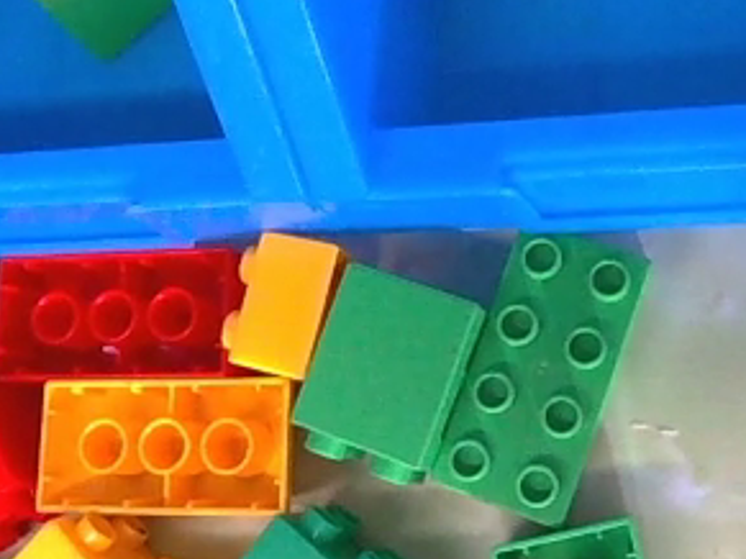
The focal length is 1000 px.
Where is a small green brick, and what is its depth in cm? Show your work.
Position in the image: (396, 342)
Endpoints: (355, 457), (417, 285)
Size in pixels = sqrt((417 - 355)^2 + (457 - 285)^2) = 183 px
Real size: about 4.0 cm
Distance = focal length * real size / size in pixels = 1000 * 4.0 / 183 = 21.9 cm
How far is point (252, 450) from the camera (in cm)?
23.2
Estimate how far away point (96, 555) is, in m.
0.23
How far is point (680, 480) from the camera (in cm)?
23.3
